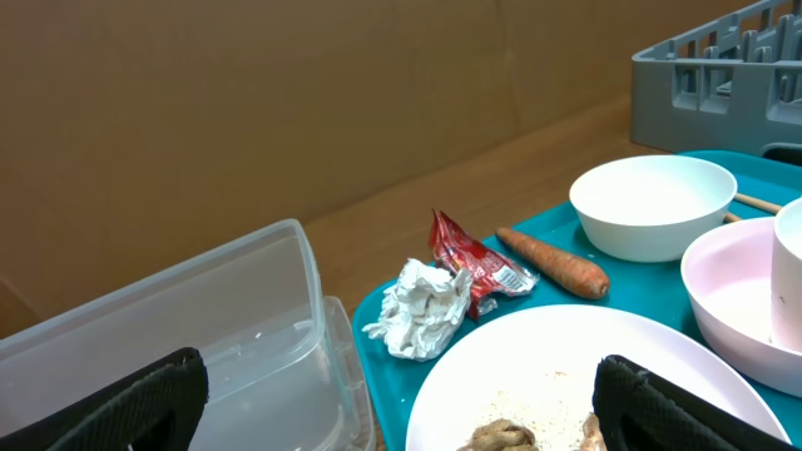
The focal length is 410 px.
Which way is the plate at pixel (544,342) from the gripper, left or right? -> Right
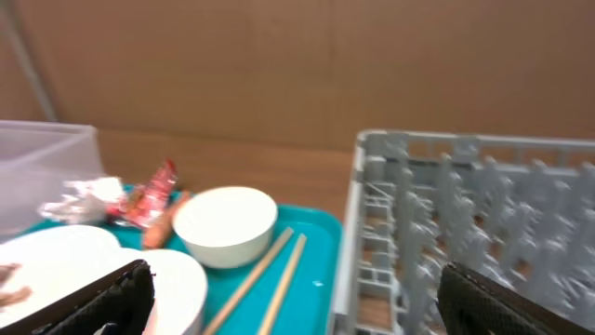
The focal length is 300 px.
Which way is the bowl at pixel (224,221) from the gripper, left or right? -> Left
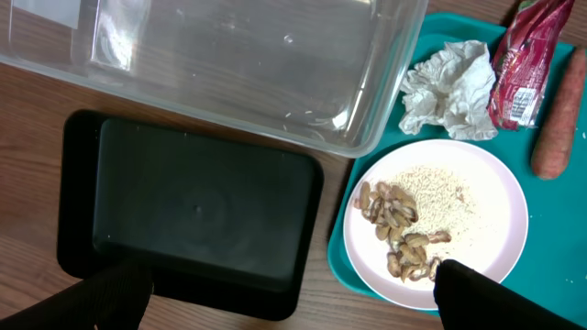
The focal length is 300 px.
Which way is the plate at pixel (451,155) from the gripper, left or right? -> Right
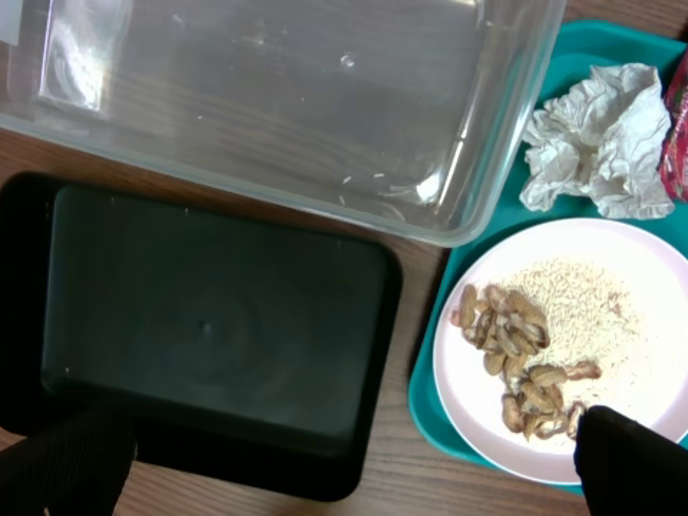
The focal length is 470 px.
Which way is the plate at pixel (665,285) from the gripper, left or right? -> Right
